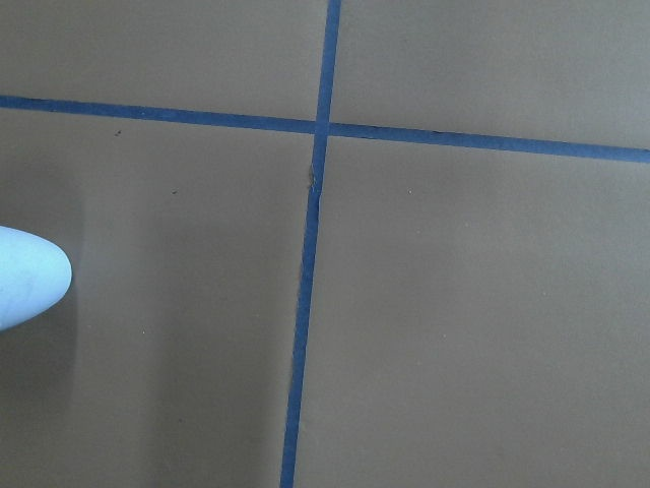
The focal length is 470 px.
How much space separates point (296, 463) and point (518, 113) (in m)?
0.319

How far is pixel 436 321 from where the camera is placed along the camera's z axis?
14.21 inches

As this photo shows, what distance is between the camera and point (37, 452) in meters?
0.370

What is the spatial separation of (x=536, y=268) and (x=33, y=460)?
42.2 centimetres

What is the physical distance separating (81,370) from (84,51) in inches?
9.93

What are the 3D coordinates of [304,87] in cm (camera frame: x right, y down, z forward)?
(-1.7, -12.0, 36.5)

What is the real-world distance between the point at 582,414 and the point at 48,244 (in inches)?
16.65

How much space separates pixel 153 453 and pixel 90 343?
0.328 feet

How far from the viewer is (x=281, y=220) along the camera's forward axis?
0.365 metres

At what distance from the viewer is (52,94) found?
372mm

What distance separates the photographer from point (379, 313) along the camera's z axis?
14.27 inches

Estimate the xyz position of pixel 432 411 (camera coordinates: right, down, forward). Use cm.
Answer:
(8.1, 12.9, 36.1)

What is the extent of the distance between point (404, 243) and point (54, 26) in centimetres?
32.7

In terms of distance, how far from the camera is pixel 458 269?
36.1cm

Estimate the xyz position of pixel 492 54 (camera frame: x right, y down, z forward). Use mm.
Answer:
(127, -145, 361)

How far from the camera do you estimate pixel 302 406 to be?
14.33 inches

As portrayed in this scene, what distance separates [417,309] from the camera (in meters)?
0.362

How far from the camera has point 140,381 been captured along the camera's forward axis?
368 millimetres
